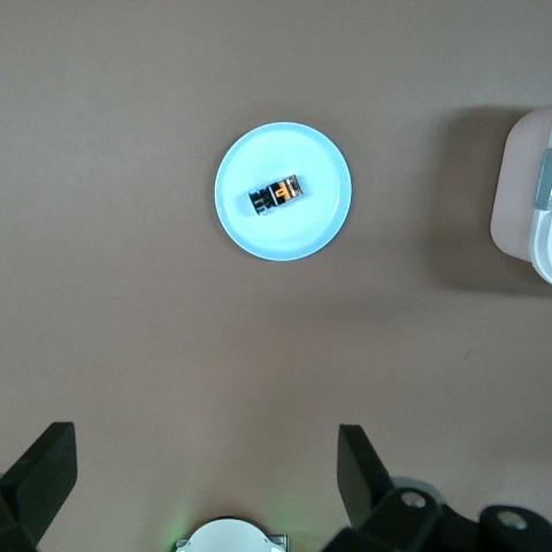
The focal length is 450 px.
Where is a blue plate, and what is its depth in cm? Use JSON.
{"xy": [273, 152], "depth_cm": 60.9}
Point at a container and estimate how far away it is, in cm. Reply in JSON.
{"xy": [546, 200], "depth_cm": 47.3}
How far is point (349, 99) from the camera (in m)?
0.599
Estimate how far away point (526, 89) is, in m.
0.594
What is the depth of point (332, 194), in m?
0.618
